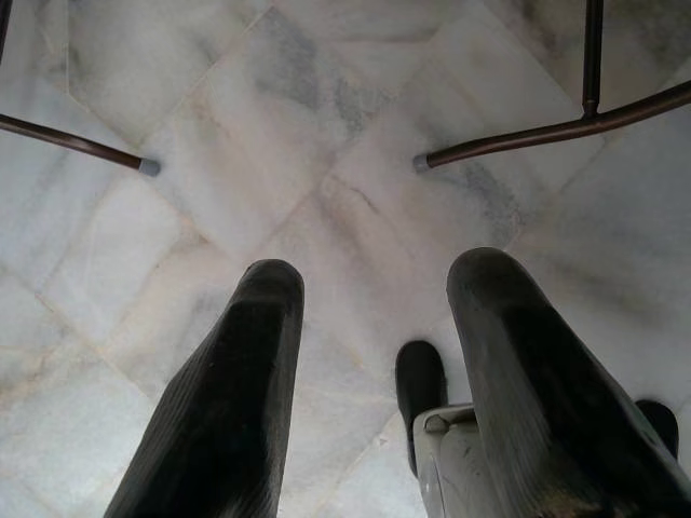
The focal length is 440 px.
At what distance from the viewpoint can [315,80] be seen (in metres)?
0.699

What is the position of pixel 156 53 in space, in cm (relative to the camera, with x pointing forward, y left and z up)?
(73.5, 32.2, 34.4)

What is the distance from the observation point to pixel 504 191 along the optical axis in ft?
2.153

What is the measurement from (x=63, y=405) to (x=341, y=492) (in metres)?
0.453

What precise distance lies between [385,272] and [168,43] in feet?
1.730

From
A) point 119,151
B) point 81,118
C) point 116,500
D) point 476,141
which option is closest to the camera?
point 116,500

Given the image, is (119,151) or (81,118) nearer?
(119,151)

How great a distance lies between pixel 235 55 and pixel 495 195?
0.472 meters

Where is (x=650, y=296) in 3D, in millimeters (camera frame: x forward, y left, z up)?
(624, -432, -54)

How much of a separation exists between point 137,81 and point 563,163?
0.693 m

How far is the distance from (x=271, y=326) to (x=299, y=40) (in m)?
0.736

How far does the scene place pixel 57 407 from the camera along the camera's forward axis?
687 mm

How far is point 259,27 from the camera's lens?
0.719 metres

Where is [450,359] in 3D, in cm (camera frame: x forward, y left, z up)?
(63.5, -14.8, -14.6)

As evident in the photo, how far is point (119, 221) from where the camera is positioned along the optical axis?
2.317 ft

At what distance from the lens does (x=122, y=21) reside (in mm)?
751

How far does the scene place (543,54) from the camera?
0.673 m

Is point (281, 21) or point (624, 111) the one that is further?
point (281, 21)

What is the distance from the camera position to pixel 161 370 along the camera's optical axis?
26.56 inches

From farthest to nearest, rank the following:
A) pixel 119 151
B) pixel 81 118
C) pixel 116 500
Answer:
pixel 81 118
pixel 119 151
pixel 116 500

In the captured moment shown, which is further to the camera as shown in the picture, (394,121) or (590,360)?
(394,121)

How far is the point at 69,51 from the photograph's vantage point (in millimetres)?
756

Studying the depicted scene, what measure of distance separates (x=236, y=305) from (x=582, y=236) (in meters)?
0.670
